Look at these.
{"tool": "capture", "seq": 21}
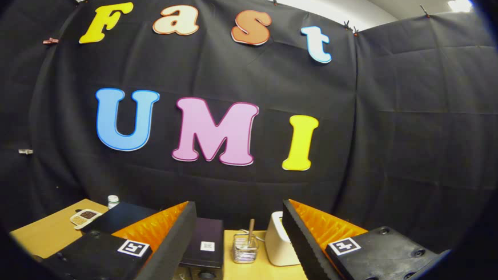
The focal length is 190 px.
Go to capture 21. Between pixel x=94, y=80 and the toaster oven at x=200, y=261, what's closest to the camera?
The toaster oven at x=200, y=261
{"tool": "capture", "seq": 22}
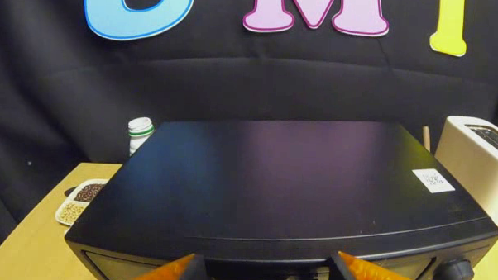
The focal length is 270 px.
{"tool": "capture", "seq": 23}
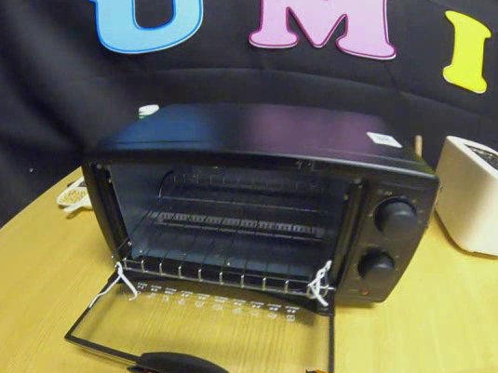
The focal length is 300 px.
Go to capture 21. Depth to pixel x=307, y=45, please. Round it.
~0.90 m
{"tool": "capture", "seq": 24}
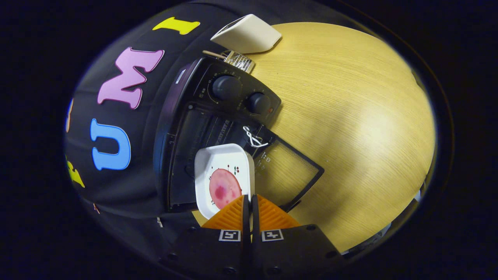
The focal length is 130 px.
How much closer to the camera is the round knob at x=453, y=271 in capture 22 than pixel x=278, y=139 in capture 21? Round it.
0.74 m
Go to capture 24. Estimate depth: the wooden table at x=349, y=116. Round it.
~0.17 m
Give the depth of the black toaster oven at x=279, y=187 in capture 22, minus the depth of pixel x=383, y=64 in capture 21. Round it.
-0.64 m
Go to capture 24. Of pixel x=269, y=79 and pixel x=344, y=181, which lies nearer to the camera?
Pixel x=344, y=181
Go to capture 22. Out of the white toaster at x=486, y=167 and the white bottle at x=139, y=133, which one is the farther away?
The white bottle
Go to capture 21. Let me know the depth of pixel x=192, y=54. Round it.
~0.76 m
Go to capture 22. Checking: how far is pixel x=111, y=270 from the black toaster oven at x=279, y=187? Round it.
~0.15 m
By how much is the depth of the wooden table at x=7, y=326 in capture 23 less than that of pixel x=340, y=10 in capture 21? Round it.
0.77 m
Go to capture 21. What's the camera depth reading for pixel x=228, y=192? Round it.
~0.82 m
